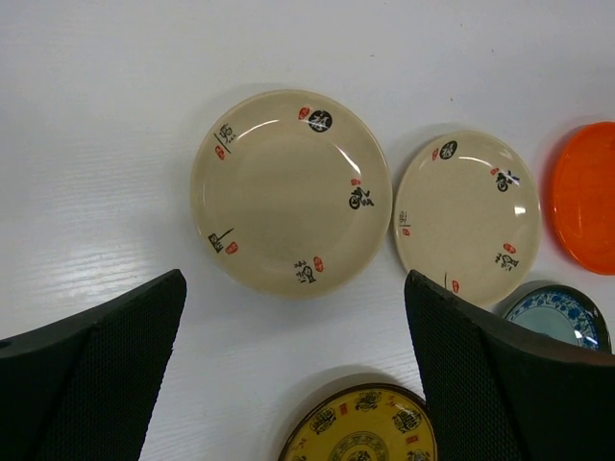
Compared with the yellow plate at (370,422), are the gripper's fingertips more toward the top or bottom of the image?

Top

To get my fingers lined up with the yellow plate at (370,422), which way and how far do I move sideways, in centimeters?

Right by 5.7 centimeters

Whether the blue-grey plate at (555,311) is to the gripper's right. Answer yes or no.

Yes

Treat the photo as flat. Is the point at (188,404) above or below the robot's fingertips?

Below

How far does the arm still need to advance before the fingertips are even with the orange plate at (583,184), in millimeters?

192 millimeters

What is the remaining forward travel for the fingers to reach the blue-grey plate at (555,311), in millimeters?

90 millimeters

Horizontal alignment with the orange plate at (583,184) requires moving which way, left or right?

Right

